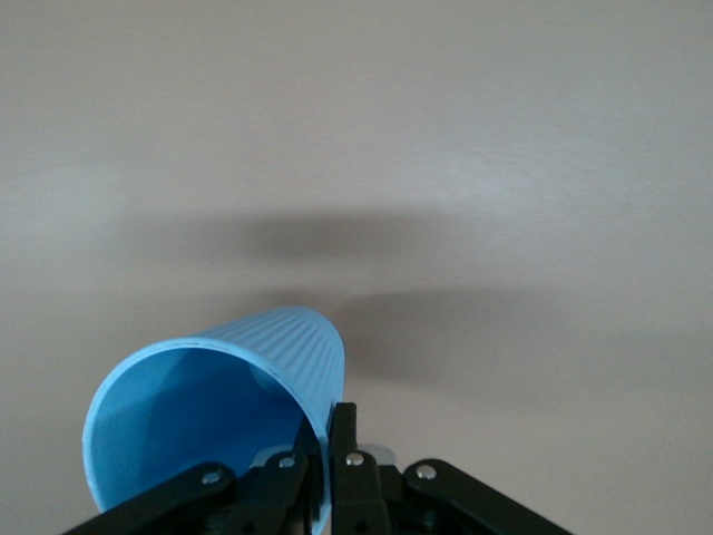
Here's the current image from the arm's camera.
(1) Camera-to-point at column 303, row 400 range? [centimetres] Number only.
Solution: 13.3
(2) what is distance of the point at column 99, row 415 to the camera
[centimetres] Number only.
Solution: 14.8
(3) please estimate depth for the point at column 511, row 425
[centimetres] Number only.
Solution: 28.0
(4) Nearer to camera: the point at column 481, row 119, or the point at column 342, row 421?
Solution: point at column 342, row 421
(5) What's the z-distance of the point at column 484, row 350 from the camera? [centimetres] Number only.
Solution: 27.5
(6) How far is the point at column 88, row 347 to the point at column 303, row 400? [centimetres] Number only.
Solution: 24.9
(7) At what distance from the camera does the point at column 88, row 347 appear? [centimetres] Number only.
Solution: 30.7
